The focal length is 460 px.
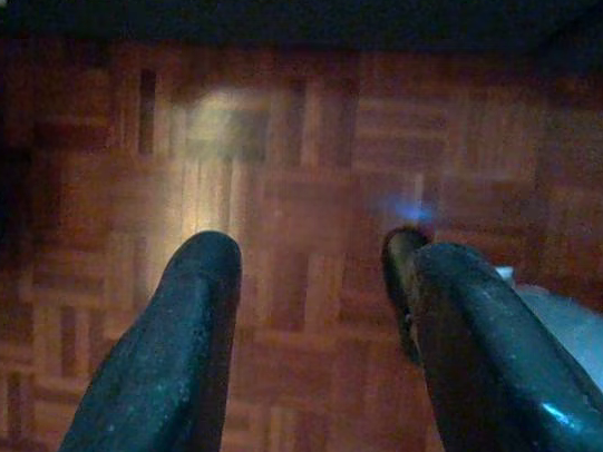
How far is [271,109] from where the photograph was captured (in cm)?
67.3

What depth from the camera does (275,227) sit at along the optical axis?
2.285 ft

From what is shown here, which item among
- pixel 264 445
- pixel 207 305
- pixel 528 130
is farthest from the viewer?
pixel 264 445

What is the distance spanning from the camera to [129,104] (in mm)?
699

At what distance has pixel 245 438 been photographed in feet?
2.440

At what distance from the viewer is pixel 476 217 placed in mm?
668

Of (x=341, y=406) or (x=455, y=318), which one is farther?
(x=341, y=406)

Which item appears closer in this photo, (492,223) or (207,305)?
(207,305)

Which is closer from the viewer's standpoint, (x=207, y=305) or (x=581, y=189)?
(x=207, y=305)

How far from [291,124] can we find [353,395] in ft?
1.437

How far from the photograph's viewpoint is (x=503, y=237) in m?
0.667

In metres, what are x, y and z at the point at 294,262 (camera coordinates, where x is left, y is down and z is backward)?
(0.013, 0.057, -0.701)

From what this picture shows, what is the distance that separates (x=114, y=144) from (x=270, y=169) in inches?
10.12

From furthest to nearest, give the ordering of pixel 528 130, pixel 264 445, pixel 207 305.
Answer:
pixel 264 445 > pixel 528 130 > pixel 207 305

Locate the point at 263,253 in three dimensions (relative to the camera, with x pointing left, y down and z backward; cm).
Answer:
(6.2, 4.4, -70.3)

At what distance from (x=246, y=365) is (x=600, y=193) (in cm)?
59.3

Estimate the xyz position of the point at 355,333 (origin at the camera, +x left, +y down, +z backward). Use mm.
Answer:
(-82, 169, -700)

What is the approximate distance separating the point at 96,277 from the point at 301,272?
346 millimetres

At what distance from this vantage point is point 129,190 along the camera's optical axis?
0.714m

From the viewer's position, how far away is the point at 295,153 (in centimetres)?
68.2

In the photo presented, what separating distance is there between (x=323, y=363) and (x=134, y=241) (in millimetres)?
365

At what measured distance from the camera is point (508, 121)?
0.649 meters

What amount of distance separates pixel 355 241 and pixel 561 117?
0.340m
